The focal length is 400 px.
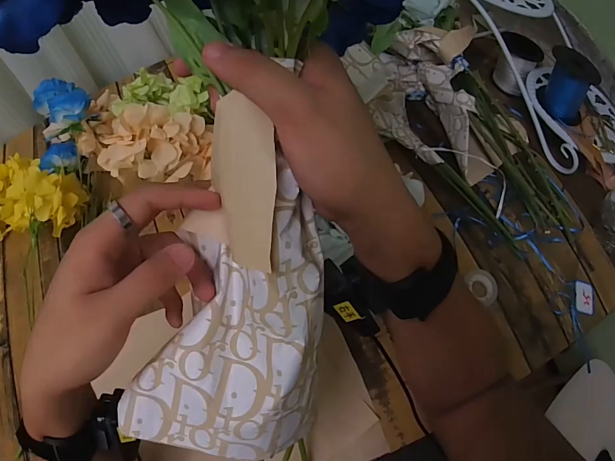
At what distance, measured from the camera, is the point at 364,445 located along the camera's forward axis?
38.9 cm

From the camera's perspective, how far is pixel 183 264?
0.222 m

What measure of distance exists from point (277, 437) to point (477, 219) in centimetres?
40.9

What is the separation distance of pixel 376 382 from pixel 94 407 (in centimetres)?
30.3

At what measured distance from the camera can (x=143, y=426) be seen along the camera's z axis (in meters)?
0.236

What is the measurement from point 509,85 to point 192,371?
72.0 cm

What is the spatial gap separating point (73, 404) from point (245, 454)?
0.127m

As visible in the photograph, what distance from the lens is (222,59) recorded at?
0.618 feet

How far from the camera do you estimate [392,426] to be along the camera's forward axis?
1.321 ft

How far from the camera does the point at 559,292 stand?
1.522 ft

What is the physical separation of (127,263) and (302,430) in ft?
0.588

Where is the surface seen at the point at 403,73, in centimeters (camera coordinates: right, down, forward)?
(16.6, -25.7, 60.5)

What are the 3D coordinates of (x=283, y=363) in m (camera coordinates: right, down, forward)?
(-0.013, 0.080, 0.232)

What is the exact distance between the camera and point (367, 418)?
0.403m

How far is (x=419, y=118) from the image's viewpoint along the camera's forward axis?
2.026 feet

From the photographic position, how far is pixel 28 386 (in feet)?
0.627

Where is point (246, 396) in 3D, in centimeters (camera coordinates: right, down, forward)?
(-3.7, 10.6, 23.8)
